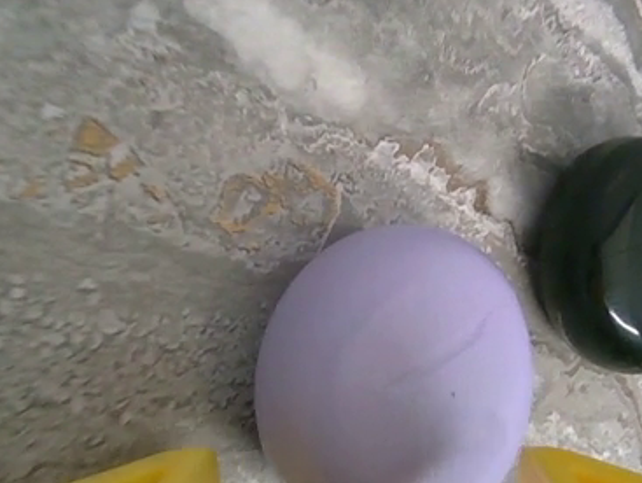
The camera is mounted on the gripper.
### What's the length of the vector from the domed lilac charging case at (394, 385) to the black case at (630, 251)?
My estimate is 60 mm.

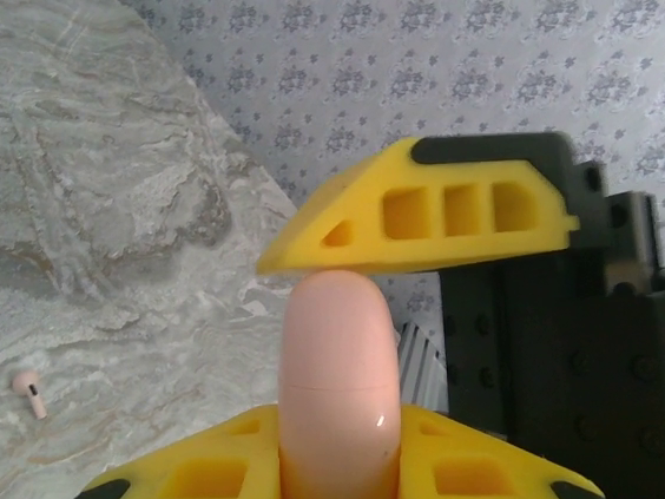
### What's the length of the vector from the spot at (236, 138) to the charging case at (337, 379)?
My estimate is 657 mm.

